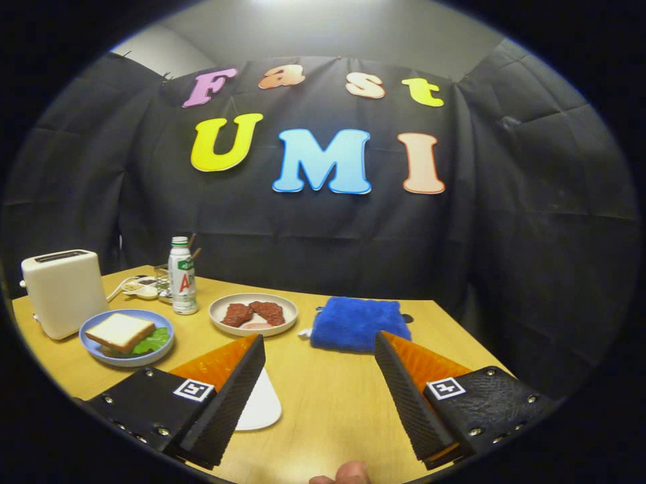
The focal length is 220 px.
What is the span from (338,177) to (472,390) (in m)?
0.756

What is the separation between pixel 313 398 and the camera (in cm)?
22.6

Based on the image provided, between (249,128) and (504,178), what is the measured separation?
38.89 inches

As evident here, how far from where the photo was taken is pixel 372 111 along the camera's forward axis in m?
0.710

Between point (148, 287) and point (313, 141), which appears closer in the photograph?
point (148, 287)

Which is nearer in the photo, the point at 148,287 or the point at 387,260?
the point at 148,287

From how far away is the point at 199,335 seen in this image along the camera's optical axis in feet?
1.194

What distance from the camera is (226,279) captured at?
76.4 cm

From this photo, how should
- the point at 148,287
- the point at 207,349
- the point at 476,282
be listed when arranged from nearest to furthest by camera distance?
1. the point at 207,349
2. the point at 148,287
3. the point at 476,282

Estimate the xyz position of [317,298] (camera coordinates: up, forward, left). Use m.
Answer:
(-0.193, 0.635, 0.017)

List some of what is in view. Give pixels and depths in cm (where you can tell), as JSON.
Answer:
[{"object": "blue plate", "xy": [90, 344]}, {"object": "leafy greens", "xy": [151, 341], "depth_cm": 25.2}, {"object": "white plate", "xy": [252, 312], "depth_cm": 47.9}, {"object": "small bottle", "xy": [183, 275], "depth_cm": 42.5}, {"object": "wooden table", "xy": [324, 396], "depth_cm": 23.3}, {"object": "blue fluffy cloth", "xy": [356, 325], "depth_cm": 37.3}]

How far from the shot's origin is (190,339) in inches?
13.46

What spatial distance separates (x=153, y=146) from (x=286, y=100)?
2.220 ft

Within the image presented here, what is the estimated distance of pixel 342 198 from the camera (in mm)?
740

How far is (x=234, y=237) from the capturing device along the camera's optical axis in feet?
2.470

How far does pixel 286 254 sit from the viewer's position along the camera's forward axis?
0.758 meters

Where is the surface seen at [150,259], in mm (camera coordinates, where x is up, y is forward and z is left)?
(-78, 768, 779)

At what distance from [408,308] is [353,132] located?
0.718 metres
